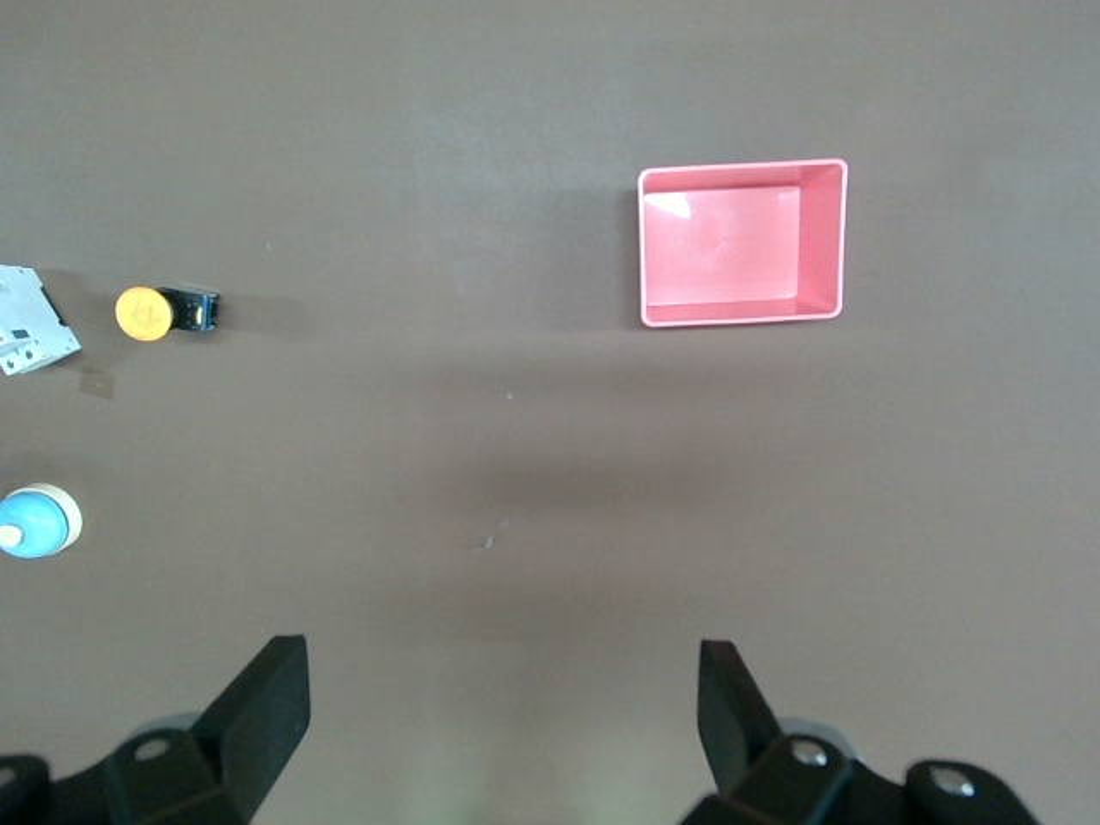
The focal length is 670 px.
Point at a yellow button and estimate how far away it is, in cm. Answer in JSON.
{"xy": [143, 310], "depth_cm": 47.5}
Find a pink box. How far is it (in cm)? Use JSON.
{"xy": [743, 239], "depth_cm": 53.2}
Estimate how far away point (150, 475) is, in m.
0.586
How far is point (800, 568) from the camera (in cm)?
59.9
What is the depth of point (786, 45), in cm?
50.0
